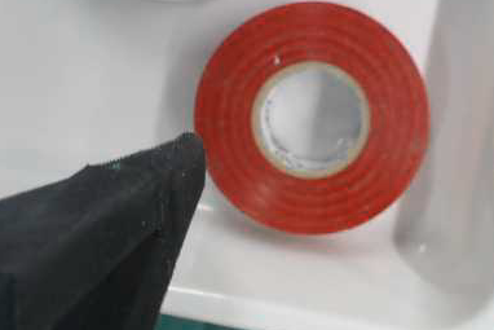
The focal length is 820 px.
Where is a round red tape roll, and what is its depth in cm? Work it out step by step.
Pixel: (294, 34)
Endpoints: (279, 7), (346, 228)
Size in the image = √((346 - 279)² + (228 - 7)²) = 231 px
Physical size ≈ 7.1 cm
Distance = focal length · physical size / size in the image = 820 · 7.1 / 231 = 25.2 cm
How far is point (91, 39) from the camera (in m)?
0.28
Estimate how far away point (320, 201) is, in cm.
25.4
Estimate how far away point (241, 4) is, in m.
0.27
